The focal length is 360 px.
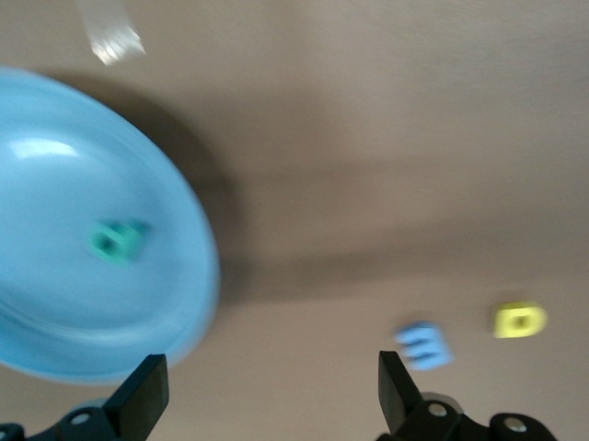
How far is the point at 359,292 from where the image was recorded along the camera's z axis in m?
0.236

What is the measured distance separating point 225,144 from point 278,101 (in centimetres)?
3.8

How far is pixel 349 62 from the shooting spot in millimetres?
181

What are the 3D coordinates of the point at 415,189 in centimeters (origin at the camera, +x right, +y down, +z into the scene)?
(6.8, -2.0, 20.6)

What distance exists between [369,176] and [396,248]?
50mm

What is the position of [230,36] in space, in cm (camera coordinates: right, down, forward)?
(-3.4, -9.5, 17.8)

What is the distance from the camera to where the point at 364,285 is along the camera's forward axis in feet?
0.765

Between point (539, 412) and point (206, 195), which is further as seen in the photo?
point (539, 412)

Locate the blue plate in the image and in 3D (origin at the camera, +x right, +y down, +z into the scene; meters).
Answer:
(55, 303), at (-0.166, 0.055, 0.243)

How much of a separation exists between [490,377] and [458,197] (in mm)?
148

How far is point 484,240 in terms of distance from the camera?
0.217m

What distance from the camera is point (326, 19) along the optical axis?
0.569 feet

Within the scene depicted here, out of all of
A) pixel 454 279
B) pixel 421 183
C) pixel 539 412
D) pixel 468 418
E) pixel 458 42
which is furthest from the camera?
pixel 539 412

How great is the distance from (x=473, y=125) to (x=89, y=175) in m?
0.217

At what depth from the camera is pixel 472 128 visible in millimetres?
191

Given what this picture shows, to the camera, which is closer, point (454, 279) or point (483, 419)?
point (454, 279)

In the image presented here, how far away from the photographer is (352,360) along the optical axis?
259 millimetres

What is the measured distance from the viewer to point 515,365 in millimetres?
255
